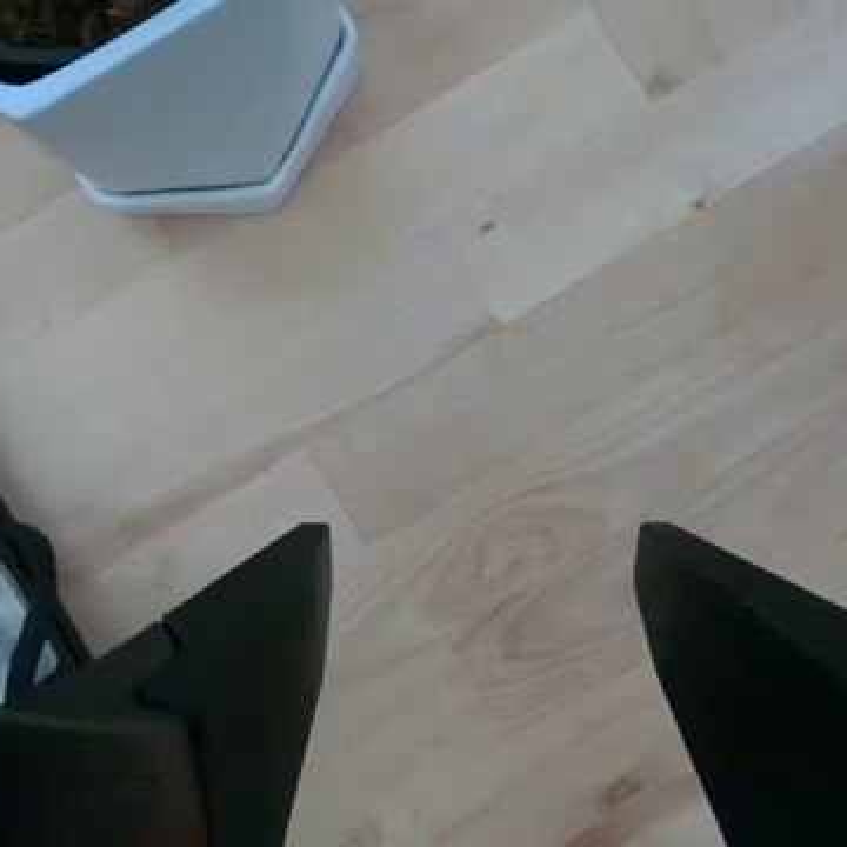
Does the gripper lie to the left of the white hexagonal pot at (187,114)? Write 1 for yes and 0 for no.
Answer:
0
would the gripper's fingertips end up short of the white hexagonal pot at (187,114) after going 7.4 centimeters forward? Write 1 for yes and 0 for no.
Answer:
1
